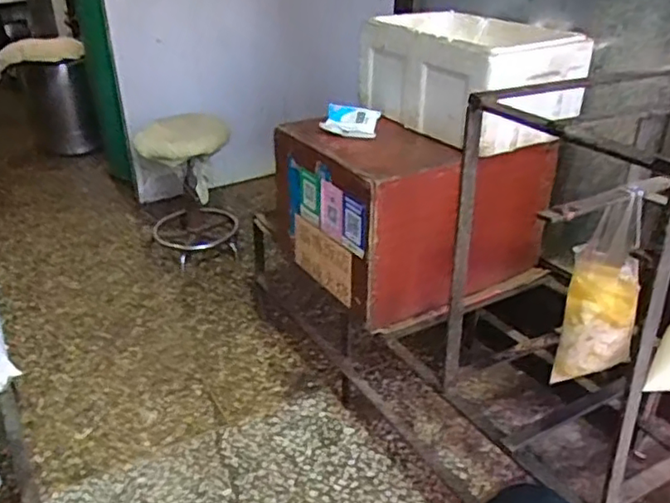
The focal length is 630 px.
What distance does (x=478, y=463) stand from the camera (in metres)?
1.45

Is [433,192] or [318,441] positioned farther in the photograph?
[318,441]

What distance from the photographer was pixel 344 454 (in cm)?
147.1

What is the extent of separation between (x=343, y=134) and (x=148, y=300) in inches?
38.70

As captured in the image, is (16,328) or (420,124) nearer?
(420,124)

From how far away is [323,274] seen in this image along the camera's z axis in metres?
1.39

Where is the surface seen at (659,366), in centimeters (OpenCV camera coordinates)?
(46.5, 16.5, 91.8)

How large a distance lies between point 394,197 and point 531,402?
0.78 metres

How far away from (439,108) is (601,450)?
2.909 ft

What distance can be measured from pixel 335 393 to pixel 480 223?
579 millimetres

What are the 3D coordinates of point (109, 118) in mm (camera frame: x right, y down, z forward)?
(-931, -548, 2547)

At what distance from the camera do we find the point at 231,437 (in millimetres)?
1519

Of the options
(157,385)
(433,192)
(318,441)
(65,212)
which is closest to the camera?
(433,192)

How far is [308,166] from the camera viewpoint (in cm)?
132.1

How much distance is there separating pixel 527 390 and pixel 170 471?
922 millimetres

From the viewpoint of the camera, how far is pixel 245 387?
1665 millimetres

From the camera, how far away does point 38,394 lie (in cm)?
163.3

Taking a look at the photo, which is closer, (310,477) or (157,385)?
(310,477)

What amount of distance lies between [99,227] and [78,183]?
17.50 inches

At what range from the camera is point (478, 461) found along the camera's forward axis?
1458 mm

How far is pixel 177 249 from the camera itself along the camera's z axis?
2.18 m

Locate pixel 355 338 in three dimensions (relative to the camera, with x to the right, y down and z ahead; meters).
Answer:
(0.058, 0.248, 1.797)

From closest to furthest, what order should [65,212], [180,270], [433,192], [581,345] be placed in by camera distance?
[581,345] < [433,192] < [180,270] < [65,212]
